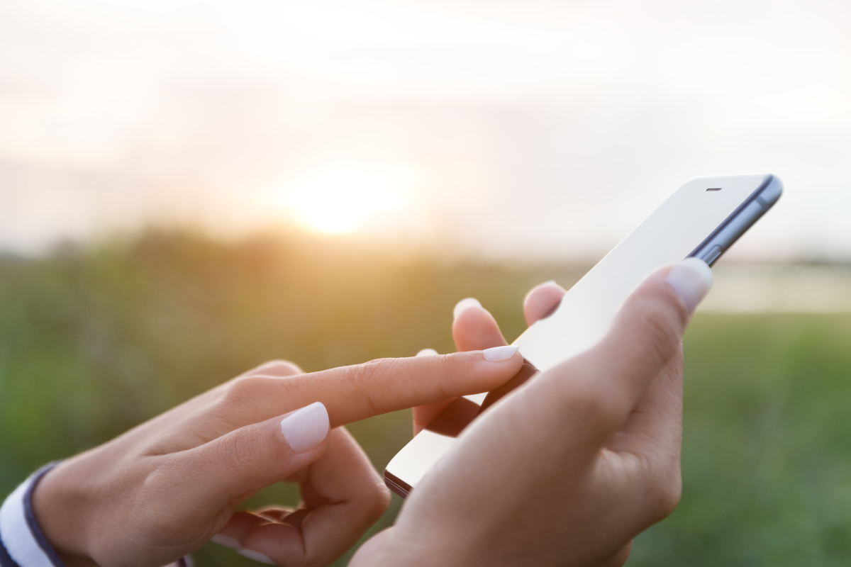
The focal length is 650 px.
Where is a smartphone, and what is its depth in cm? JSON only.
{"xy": [601, 297], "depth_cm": 17.9}
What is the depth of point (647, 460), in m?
0.140
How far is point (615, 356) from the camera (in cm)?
12.0
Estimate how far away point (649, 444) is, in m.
0.143
